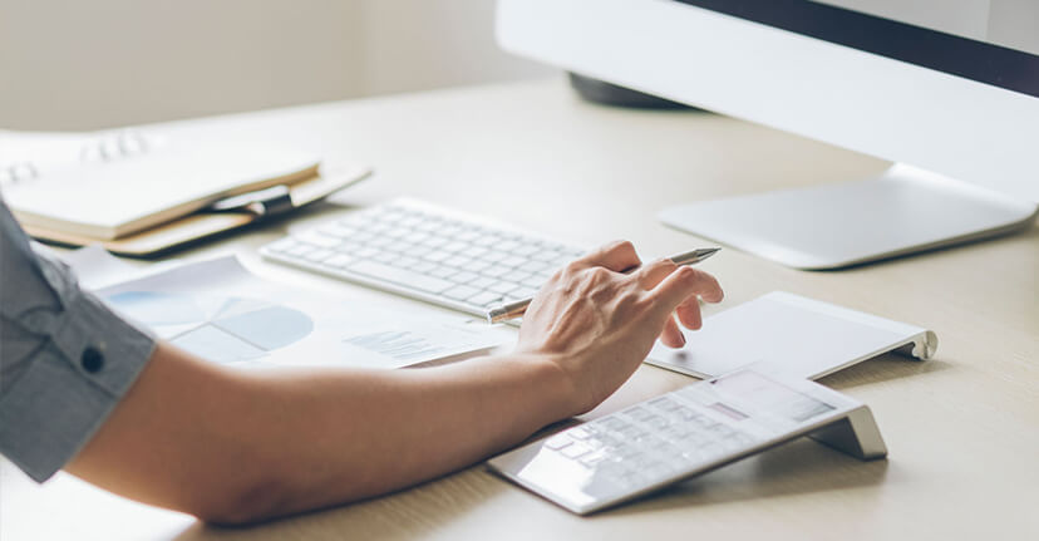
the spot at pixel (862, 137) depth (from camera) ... 1.031 meters
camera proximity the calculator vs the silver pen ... the calculator
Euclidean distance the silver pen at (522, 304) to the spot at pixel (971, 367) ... 0.230 meters
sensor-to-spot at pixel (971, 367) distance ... 0.894 meters
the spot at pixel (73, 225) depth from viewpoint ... 1.092 meters
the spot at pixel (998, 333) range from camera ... 0.942 meters
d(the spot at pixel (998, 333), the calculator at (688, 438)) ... 0.240 meters
